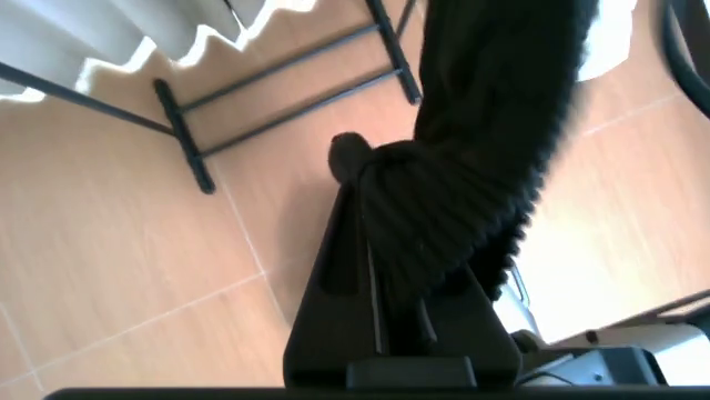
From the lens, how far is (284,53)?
3.977 feet

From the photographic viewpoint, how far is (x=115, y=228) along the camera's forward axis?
1.205 meters

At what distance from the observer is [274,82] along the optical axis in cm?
121.2

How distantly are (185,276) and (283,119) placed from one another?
2.019ft

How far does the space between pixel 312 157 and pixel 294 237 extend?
10.77 inches

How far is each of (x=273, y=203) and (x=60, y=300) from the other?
30.61 inches

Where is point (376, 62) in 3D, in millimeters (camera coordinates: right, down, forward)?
(89, -463, 1221)

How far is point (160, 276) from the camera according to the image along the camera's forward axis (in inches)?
47.57

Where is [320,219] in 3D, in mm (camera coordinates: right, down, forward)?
(-101, 63, 1218)

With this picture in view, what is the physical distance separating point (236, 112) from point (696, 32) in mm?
1591

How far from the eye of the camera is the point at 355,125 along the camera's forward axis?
4.010 feet

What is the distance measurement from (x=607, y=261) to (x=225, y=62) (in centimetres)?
147.3

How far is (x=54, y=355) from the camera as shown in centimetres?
119.6

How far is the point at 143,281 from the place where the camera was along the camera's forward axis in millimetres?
1207

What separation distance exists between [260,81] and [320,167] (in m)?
0.348

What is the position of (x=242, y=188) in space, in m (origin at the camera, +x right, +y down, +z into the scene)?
(-0.359, -0.040, 1.213)

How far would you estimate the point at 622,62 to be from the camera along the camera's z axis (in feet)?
4.123

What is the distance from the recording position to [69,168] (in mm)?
1201
